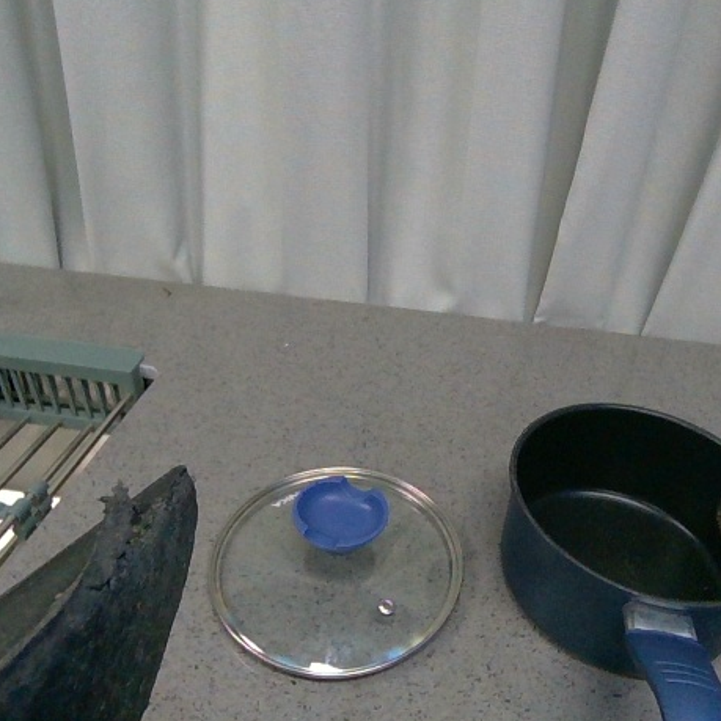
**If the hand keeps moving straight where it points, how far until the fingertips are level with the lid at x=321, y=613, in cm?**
Around 18.4 cm forward.

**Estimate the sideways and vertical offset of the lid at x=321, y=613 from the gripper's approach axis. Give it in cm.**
It's 5.5 cm to the left and 25.5 cm down.

